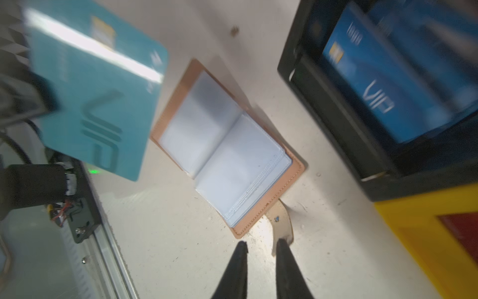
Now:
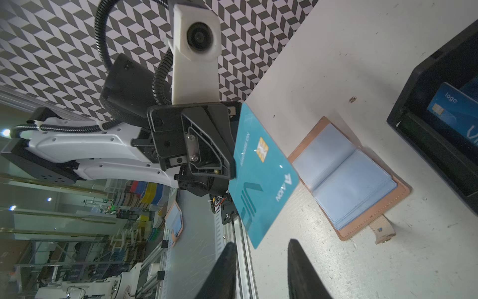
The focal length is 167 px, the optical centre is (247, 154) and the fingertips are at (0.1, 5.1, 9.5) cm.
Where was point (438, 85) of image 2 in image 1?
[340, 8]
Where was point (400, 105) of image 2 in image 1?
[294, 43]
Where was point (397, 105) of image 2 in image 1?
[290, 43]
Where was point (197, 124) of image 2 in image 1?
out of view
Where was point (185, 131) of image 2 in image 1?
out of view
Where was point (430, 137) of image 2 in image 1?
[326, 96]
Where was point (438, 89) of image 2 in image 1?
[340, 16]
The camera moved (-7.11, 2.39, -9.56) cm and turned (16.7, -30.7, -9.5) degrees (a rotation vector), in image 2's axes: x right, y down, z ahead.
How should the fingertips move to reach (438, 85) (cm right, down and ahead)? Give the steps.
In image 1: (340, 8)
Lens distortion: small
With the camera's turn undone = (340, 8) rotated by (-16.7, 30.7, 9.5) degrees = (511, 47)
Disparity in x = 511 - 438 = 73 px
Pixels from centre = 511 - 247 = 264 px
Depth = (focal length · move right - pixels from centre · move ahead) / disparity = (167 · (-7.11) - 264 · (-9.56)) / 73 = (-1187.37 - (-2523.84)) / 73 = 1336.47 / 73 = 18.3 cm
Right of the camera ≈ 20.9 cm
Down from the camera ≈ -7.2 cm
Offset = (right, down, depth) - fingertips = (20.9, -7.2, 18.3) - (0.1, 5.1, 9.5) = (20.8, -12.3, 8.8) cm
Between the fingers? no
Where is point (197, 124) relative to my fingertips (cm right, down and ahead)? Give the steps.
In image 1: out of view, so can't triangulate
Estimated depth ≈ 14.9 cm
Right of the camera ≈ -4.5 cm
Down from the camera ≈ -2.5 cm
Offset = (right, down, depth) - fingertips = (-4.5, -2.5, 14.9) - (0.1, 5.1, 9.5) = (-4.6, -7.6, 5.4) cm
Between the fingers? no
